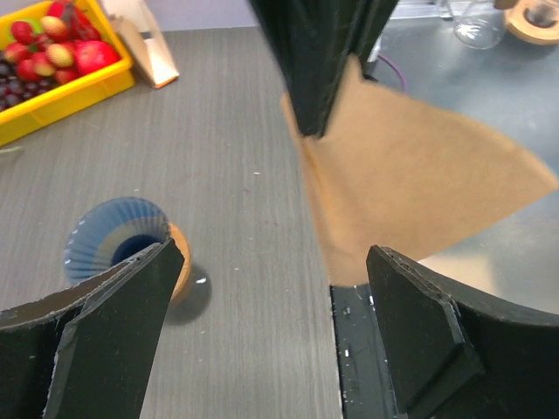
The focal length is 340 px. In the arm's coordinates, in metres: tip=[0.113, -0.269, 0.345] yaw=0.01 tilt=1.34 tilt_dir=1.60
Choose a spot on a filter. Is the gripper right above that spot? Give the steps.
Filter: at (120, 226)
Going straight down, the gripper lands at: (289, 338)
Gap right in the picture ≈ -0.162 m
Gap up in the picture ≈ 0.088 m
Picture right, in the arm's axes = (cos(yaw), sin(yaw)) = (cos(0.01), sin(0.01)) = (1.000, 0.010)
Picture up, in the arm's axes = (-sin(yaw), cos(yaw)) = (-0.010, 1.000)
Move = gap right · picture right + gap up · picture up = -0.162 · (1.000, 0.010) + 0.088 · (-0.010, 1.000) = (-0.163, 0.086) m
Goal = tip + move = (0.113, -0.269) + (-0.163, 0.086) = (-0.050, -0.183) m
Distance to move = √((-0.163)² + 0.086²) = 0.184 m
Lined up (within 0.02 m)? 0.184 ≥ 0.02, so no
